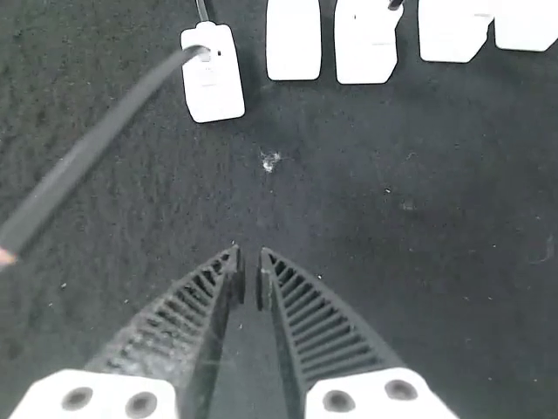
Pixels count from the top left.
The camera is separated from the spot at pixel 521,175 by 20 centimetres.
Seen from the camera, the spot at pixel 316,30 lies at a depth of 21 centimetres.
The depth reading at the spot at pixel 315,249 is 20 centimetres.
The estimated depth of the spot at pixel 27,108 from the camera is 23 centimetres.
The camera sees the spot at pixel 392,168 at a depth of 21 centimetres.
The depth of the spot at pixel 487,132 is 21 centimetres.
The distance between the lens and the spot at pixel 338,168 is 21 centimetres.
